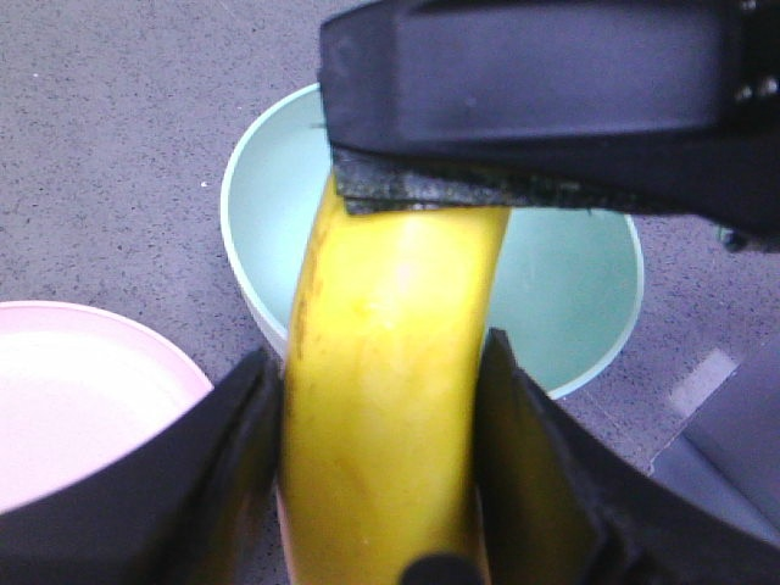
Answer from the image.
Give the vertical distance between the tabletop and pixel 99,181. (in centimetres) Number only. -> 0.0
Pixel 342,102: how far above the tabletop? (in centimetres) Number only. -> 23.0
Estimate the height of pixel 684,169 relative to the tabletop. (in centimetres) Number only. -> 24.1
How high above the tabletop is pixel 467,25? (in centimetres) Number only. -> 24.6
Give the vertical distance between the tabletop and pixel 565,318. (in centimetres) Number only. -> 6.3
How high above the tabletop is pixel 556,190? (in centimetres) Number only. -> 22.8
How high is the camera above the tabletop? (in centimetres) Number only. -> 29.6
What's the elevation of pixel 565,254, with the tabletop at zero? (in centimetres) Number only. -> 6.3
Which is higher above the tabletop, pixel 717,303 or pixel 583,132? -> pixel 583,132
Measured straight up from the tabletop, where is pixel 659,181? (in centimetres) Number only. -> 23.9
